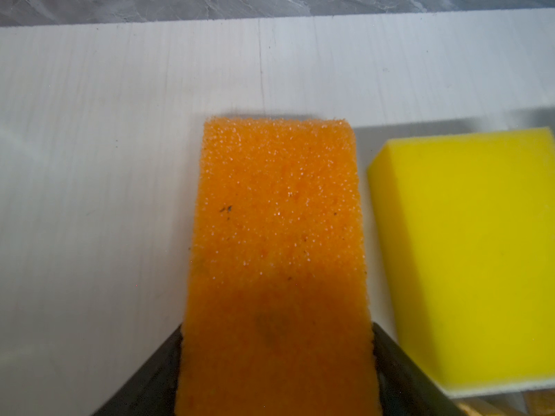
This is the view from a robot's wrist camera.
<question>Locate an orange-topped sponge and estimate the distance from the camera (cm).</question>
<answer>column 279, row 234, 9 centimetres</answer>
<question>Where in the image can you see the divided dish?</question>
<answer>The camera can't see the divided dish from here.</answer>
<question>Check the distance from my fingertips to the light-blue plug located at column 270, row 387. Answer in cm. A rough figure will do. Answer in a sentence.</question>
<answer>I can't find the light-blue plug in this picture.</answer>
